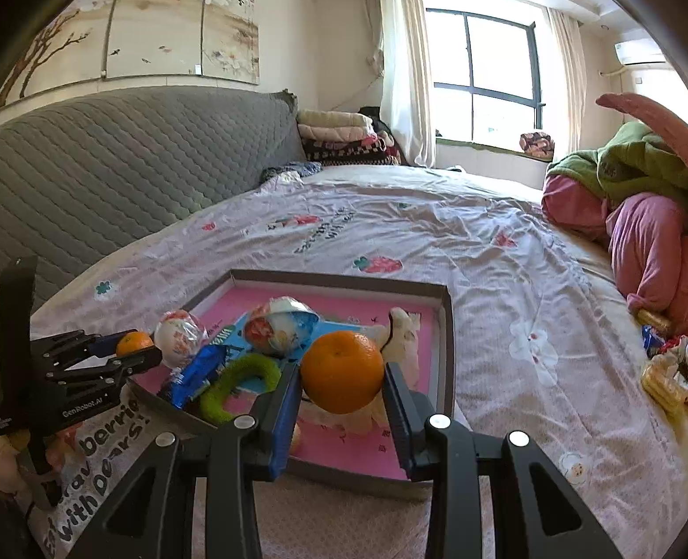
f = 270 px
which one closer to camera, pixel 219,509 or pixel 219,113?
Pixel 219,509 is closer.
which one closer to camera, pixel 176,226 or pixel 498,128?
Pixel 176,226 is closer.
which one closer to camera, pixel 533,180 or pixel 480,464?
Pixel 480,464 is closer.
